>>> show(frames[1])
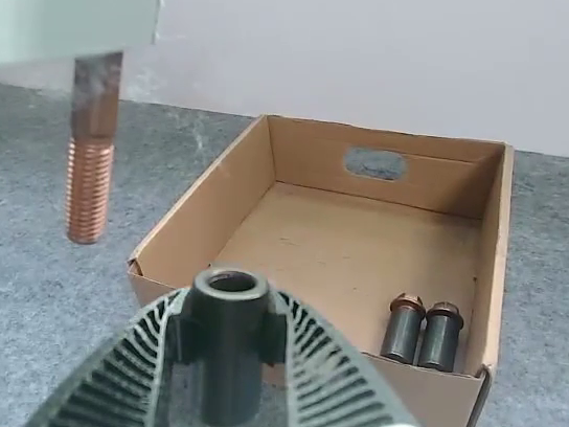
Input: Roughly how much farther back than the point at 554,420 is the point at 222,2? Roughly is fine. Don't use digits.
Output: two hundred thirteen millimetres
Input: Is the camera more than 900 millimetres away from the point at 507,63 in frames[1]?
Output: no
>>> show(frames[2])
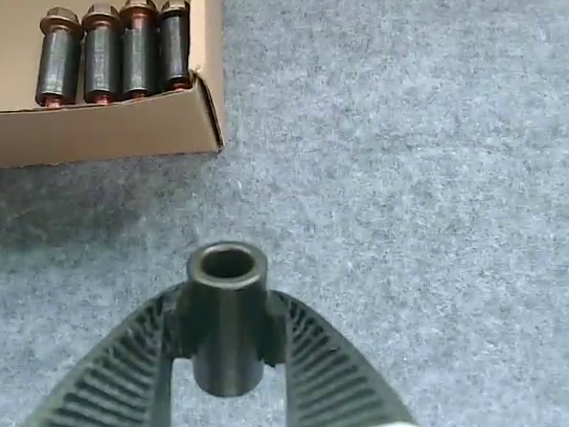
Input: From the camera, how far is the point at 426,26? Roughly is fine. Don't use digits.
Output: two hundred forty-six millimetres
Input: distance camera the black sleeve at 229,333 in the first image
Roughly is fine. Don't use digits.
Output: one hundred ten millimetres
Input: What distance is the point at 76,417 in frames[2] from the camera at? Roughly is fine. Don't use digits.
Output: eighty-one millimetres
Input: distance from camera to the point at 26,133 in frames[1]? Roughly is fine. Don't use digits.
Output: five hundred fifty-two millimetres
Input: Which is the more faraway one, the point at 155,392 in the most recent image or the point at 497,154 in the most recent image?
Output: the point at 497,154 in the most recent image
